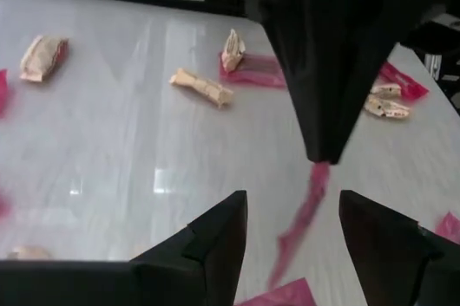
[request] teleop check: sideways distance from claw to the pink packet seen at (452, 229)?
[reply] 19.5 cm right.
[request] Compared with the jaws, is the pink-red packet seen at (259, 72) on the left or the right?
[reply] Left.
[request] how much further does the gripper need to advance to be level with the pink packet seen at (452, 229)
[reply] About 17.3 cm.
[request] Operator here: in the gripper camera, should I jog up or down to aim at the pink packet seen at (452, 229)?
[reply] Down.
